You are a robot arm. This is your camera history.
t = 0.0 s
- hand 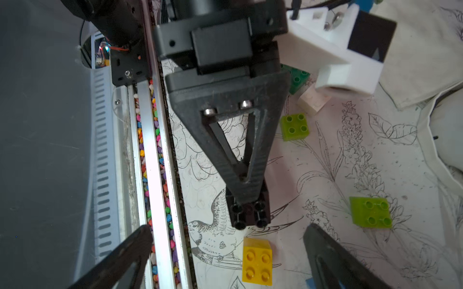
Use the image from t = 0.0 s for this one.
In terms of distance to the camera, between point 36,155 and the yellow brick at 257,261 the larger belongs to point 36,155.
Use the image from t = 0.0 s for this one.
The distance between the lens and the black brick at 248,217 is 12 centimeters.
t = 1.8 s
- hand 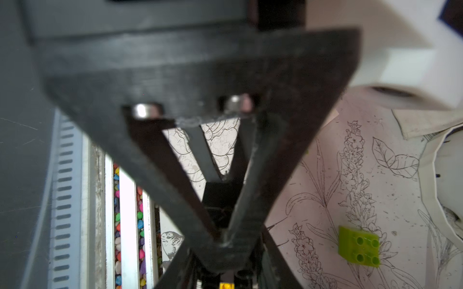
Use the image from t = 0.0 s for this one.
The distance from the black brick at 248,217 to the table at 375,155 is 22 centimeters.
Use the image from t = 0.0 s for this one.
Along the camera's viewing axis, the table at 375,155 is 22 centimeters out.
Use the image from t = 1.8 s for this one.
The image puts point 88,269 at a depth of 20 centimeters.
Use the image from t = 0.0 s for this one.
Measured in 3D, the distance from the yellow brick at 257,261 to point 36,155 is 38 centimeters.
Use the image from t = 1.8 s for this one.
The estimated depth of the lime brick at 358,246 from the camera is 18 centimeters.
